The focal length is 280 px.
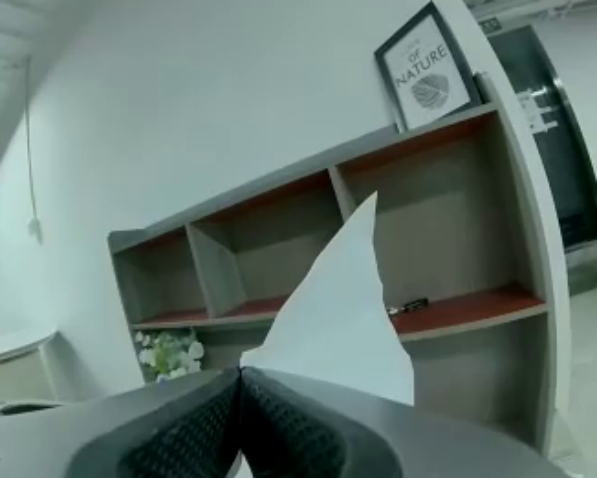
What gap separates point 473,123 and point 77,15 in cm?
176.0

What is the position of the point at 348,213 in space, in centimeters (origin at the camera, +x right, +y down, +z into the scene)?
(7.5, -3.8, 41.3)

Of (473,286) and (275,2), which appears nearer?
(473,286)

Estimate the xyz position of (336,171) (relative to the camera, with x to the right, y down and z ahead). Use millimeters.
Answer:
(58, -102, 414)

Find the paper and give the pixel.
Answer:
(348,303)

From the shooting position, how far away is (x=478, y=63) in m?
0.425

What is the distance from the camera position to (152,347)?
23.51 inches

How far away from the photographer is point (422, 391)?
509 mm

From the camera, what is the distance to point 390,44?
450mm

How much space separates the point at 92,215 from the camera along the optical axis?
2.883ft

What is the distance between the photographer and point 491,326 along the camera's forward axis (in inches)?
18.09

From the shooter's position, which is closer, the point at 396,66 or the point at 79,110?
the point at 396,66

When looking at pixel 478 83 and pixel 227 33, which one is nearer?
pixel 478 83

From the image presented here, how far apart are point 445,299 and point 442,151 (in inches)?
10.43

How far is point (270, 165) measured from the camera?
591 millimetres

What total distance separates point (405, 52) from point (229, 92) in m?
0.403

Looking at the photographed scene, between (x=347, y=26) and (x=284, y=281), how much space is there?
0.563m

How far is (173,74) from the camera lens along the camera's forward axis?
0.672 metres
